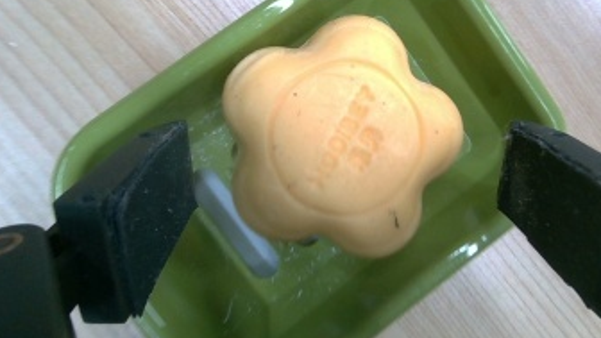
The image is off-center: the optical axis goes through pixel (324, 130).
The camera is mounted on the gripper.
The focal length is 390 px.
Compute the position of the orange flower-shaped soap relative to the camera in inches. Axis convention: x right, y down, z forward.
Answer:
(0.2, 0.0, 3.8)
